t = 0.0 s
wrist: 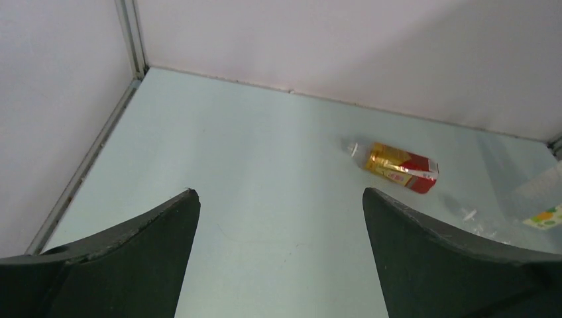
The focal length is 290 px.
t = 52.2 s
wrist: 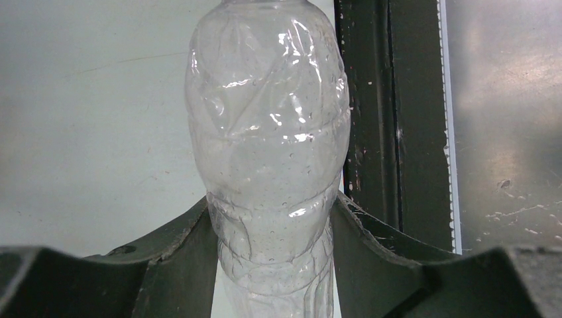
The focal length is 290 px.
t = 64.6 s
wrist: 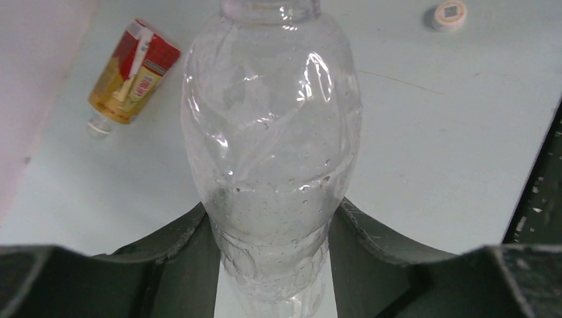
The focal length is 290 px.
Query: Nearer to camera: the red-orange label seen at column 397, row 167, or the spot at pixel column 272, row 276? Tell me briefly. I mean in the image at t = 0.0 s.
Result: Closer: the spot at pixel column 272, row 276
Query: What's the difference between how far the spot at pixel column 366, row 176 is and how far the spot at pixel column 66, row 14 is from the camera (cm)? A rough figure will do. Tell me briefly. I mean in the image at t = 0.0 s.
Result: Around 17 centimetres, I think.
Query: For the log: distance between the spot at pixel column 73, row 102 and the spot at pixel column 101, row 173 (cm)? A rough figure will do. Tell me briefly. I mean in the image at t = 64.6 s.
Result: About 16 centimetres apart.
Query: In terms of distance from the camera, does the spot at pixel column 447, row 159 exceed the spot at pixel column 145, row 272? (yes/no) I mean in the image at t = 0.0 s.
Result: yes
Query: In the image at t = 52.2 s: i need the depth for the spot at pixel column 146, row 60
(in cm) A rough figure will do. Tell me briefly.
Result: Somewhere near 36 centimetres.
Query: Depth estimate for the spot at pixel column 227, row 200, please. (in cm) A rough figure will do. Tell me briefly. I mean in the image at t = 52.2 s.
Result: Around 9 centimetres.
